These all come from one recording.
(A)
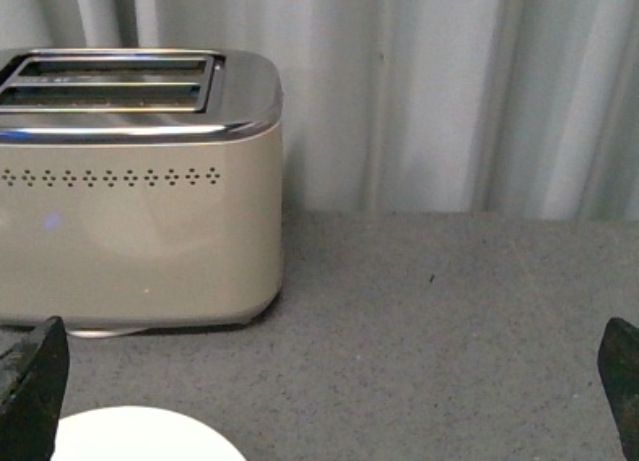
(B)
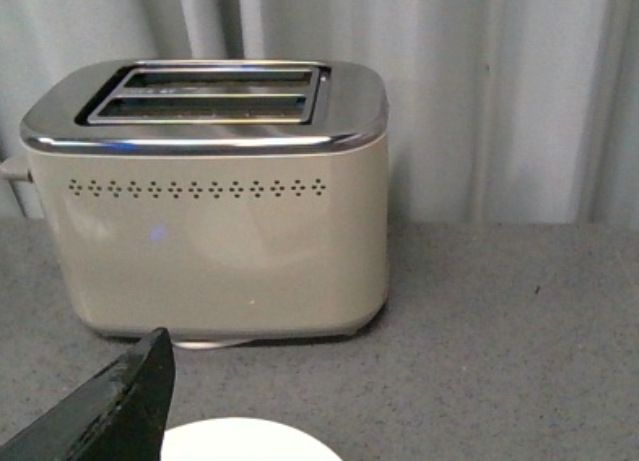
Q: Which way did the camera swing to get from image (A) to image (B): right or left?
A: left
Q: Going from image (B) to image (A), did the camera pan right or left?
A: right
